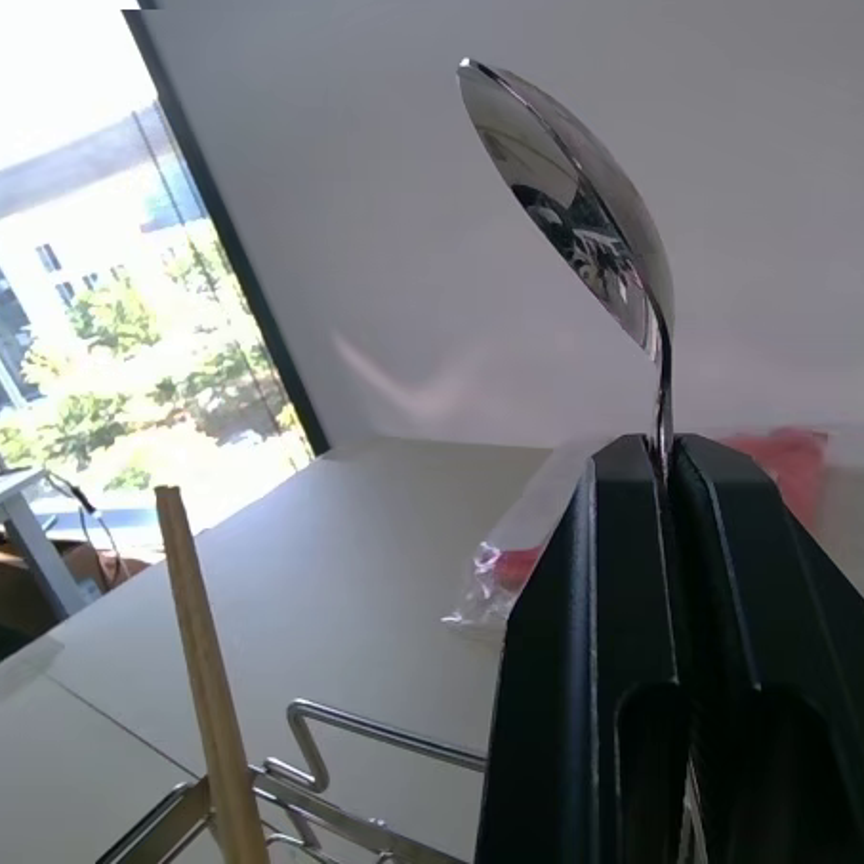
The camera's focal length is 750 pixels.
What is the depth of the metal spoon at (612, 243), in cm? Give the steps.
Actual size ≈ 1.3 cm
Edge pixels: (571, 266), (651, 223)
Size in pixels = sqrt((651 - 571)^2 + (266 - 223)^2) = 91 px
Distance = focal length * actual size / size in pixels = 750 * 1.3 / 91 = 10.7 cm
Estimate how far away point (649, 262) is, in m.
0.098
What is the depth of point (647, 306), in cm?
9.8
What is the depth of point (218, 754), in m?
0.209
